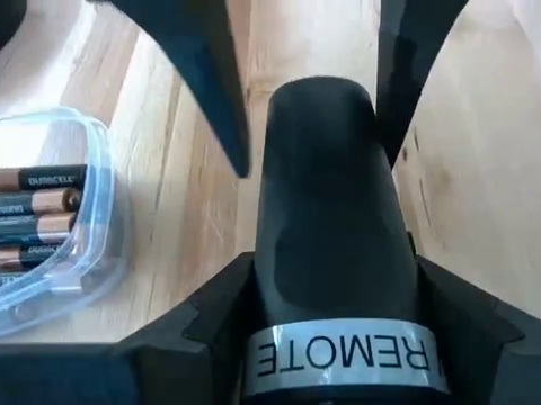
What is the full left/right, up/down, forward/back move of the jaws toward the remote at <337, 237> in mm?
right by 0 mm, up by 19 mm, back by 18 mm

